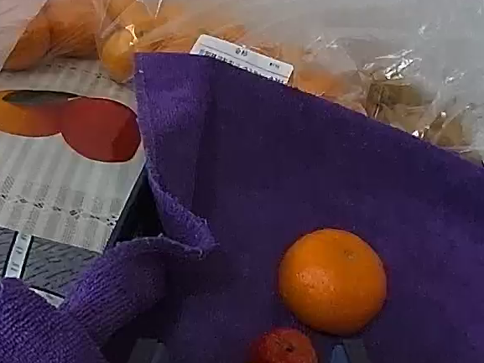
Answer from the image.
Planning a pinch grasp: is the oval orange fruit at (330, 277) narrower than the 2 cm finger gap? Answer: no
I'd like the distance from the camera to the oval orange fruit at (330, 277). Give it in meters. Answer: around 0.175 m
